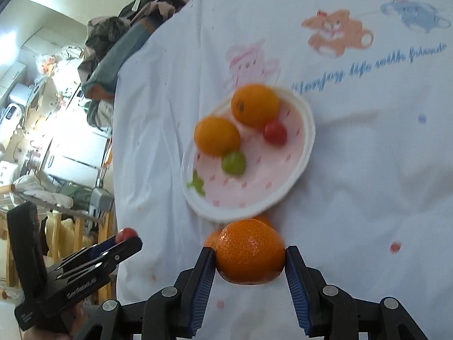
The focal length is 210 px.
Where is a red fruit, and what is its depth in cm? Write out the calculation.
Location: (276, 135)
Opposite edges: (264, 127), (287, 139)
Apparent span = sqrt((287 - 264)^2 + (139 - 127)^2) = 26 px
True span ≈ 2.9 cm
Depth = focal length * true span / apparent span = 210 * 2.9 / 26 = 23.4 cm
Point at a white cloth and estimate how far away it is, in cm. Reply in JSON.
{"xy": [419, 159], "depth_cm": 14.8}
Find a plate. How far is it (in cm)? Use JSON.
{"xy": [223, 198], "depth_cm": 26.9}
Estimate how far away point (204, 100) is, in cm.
34.2
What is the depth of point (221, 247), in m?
0.115
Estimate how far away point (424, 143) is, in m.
0.146
